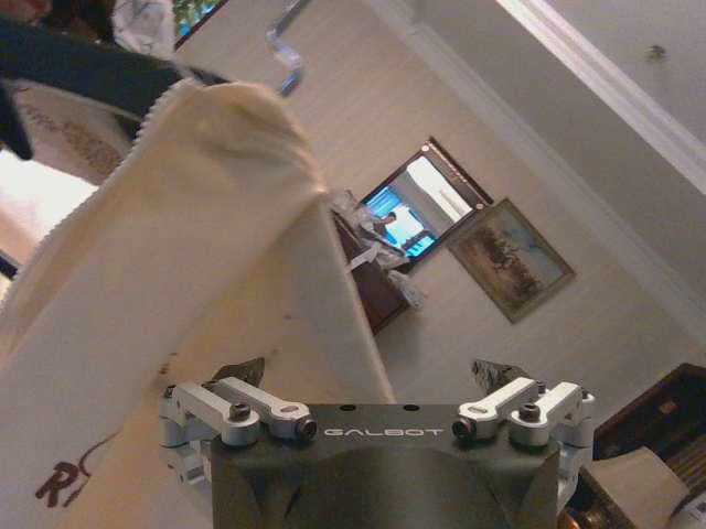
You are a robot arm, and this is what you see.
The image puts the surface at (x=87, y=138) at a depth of 2.77 metres.
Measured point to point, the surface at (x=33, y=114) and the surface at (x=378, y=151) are 2.43 metres apart.
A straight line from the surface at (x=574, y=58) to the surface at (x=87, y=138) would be 3.06 metres long.
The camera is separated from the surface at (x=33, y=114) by 2.37 metres.
